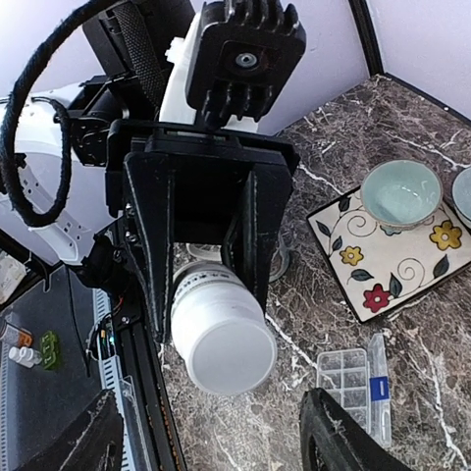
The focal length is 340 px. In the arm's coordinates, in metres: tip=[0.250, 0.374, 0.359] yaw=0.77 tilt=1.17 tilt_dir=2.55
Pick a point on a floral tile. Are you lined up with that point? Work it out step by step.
Floral tile: pixel (384, 269)
Spot straight below the gripper: (340, 440)
Error right in the picture ~ 0.101 m
Error up in the picture ~ 0.214 m
Picture right, in the arm's axes = (cos(yaw), sin(yaw)) = (cos(0.77), sin(0.77)) = (0.718, 0.696)
Picture up, in the arm's axes = (-sin(yaw), cos(yaw)) = (-0.696, 0.718)
Move = error right * picture right + error up * picture up = 0.101 * (0.718, 0.696) + 0.214 * (-0.696, 0.718) = (-0.076, 0.224) m
Target = tip + move = (0.250, 0.374) + (-0.076, 0.224) = (0.174, 0.598) m
Length of the move = sqrt((-0.076)**2 + 0.224**2) = 0.237 m
Lined up (within 0.02 m)? 0.237 >= 0.02, so no
